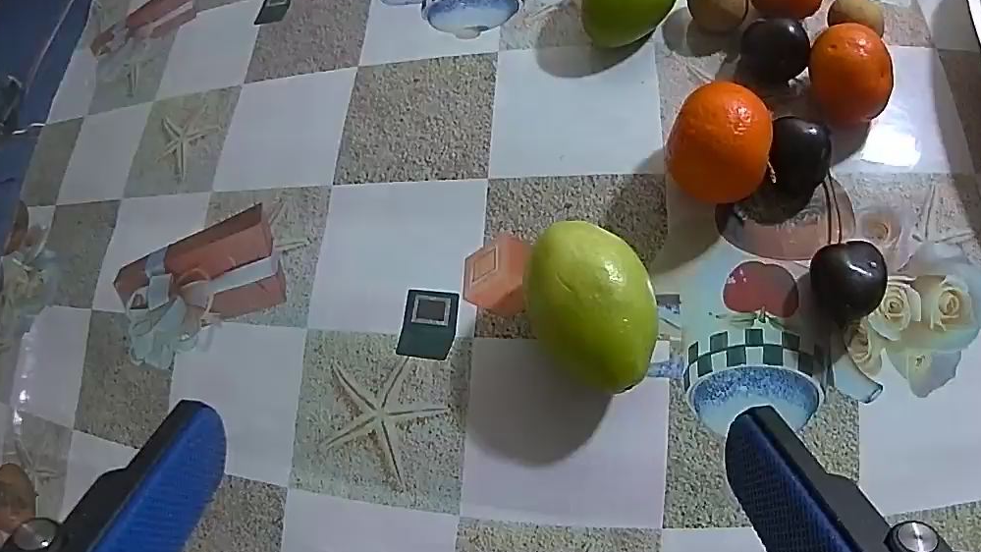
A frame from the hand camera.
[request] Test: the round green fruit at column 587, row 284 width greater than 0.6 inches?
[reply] yes
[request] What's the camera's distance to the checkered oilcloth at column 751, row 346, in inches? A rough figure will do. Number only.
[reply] 7
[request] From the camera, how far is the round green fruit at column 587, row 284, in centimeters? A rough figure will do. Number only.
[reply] 17
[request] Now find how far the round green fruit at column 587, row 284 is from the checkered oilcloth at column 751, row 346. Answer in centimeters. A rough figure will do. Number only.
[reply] 6
